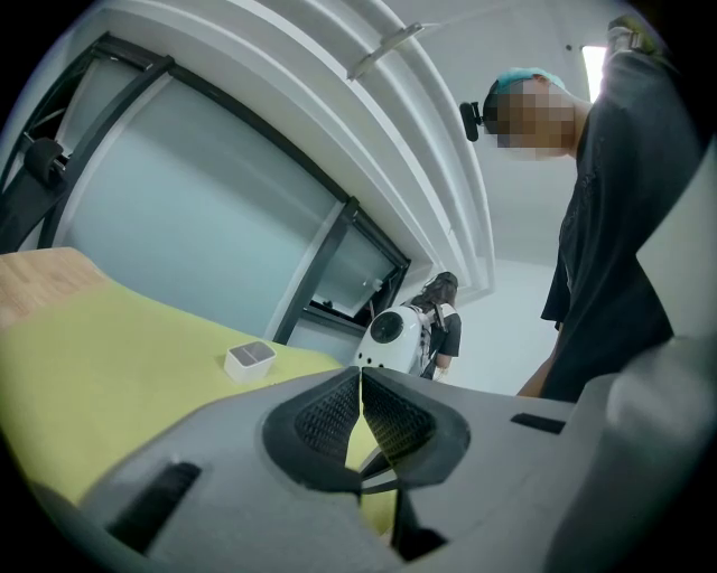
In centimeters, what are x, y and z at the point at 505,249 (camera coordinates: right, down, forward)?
(208.7, -49.3, 193.4)

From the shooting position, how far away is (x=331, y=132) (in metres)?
0.700

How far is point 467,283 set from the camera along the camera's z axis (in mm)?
2045

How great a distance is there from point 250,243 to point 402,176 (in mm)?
1067

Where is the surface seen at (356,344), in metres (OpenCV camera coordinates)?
(-0.022, 0.603, 1.619)

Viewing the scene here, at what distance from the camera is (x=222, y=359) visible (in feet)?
1.295

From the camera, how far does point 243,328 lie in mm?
964

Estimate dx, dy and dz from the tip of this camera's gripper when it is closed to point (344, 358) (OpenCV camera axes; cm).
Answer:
(-14.9, 68.0, 144.7)

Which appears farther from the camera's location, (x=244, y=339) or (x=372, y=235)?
(x=372, y=235)

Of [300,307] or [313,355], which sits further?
[300,307]

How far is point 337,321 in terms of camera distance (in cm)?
127.6

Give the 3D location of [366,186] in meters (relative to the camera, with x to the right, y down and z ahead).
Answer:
(0.050, -0.624, 0.992)

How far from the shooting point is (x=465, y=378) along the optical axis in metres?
1.645

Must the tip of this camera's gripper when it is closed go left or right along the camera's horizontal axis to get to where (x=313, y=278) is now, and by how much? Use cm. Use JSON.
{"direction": "left", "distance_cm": 31.3}

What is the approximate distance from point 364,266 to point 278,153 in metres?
1.158

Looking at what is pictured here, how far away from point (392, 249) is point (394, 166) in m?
0.740

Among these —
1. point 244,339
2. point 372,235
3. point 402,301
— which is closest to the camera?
point 244,339

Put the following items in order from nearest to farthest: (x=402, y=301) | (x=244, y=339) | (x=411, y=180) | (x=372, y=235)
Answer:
1. (x=244, y=339)
2. (x=411, y=180)
3. (x=372, y=235)
4. (x=402, y=301)

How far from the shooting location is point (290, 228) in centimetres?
102.9

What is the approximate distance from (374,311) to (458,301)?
4.149 feet

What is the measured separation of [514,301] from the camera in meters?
1.628

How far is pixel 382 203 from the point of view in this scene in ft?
3.565

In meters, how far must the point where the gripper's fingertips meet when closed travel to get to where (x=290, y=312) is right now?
1.045

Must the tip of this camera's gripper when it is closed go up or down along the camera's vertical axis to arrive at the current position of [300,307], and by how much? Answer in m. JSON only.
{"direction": "down", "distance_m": 0.103}

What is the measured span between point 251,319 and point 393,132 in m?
1.458

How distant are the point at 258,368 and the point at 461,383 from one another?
217.0 centimetres
